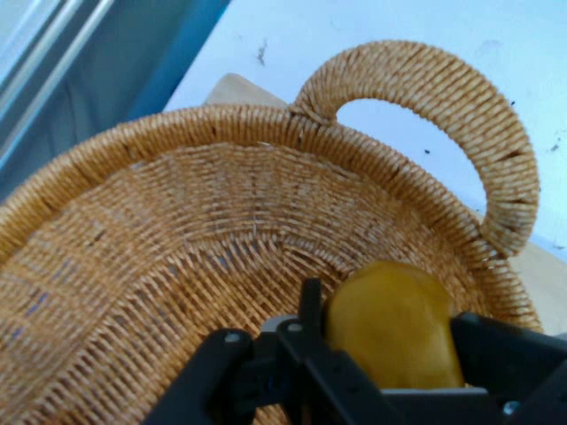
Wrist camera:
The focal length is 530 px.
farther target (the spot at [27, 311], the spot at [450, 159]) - The spot at [450, 159].
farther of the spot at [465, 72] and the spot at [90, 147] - The spot at [90, 147].
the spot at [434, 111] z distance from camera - 20 centimeters.
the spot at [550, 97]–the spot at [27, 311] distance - 32 centimeters.
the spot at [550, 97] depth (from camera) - 33 centimeters.
